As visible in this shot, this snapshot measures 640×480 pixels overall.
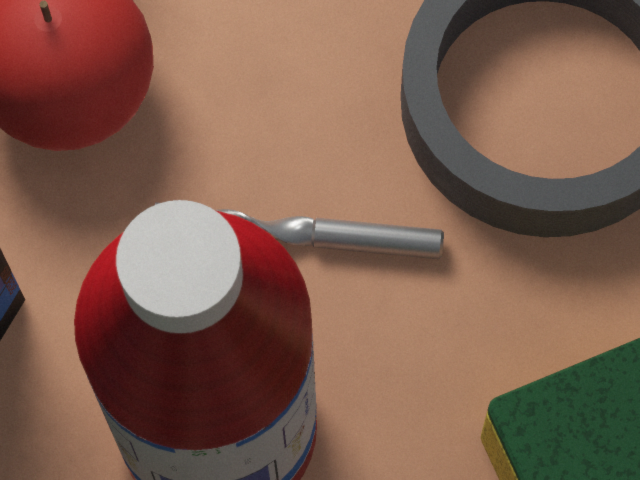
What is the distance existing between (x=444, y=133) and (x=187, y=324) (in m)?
0.18

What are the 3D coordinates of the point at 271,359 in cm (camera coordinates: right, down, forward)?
(-1.3, 3.1, 49.9)

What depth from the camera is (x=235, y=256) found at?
1.535 feet

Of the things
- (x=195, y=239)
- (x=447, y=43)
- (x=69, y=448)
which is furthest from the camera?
(x=447, y=43)

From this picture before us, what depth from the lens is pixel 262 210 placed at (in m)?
0.64

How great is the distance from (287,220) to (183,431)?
0.15 meters

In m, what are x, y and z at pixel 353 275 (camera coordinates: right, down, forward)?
(0.011, 0.012, 0.635)

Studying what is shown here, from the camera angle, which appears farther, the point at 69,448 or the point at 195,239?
the point at 69,448

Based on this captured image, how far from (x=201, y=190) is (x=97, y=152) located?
0.125 ft

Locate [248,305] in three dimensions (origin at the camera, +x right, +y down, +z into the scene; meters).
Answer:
(-0.018, 0.017, 0.488)

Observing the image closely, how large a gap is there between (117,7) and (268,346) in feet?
0.54

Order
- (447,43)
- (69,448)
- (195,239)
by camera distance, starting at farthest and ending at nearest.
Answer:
(447,43), (69,448), (195,239)

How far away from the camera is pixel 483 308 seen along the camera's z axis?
0.63m

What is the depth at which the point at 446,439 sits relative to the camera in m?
0.61

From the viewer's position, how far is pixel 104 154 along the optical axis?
2.135 feet

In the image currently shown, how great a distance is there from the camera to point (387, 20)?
66.7cm

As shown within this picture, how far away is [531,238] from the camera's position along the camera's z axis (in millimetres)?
638

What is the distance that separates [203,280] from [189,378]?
0.115ft

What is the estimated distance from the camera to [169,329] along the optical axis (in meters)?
0.47

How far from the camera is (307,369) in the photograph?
20.66 inches

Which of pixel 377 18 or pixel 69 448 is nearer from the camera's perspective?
pixel 69 448

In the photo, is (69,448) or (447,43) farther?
(447,43)

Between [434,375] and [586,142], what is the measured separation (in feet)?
0.32
